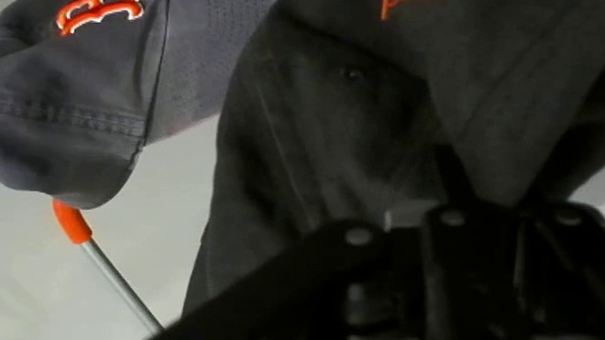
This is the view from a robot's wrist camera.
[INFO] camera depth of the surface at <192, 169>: 0.941 meters
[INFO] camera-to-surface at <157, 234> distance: 0.869 meters
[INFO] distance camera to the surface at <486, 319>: 0.091 meters
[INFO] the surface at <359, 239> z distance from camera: 0.120 meters
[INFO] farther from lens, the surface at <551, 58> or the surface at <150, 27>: The surface at <150, 27>
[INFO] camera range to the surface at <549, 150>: 0.132 meters
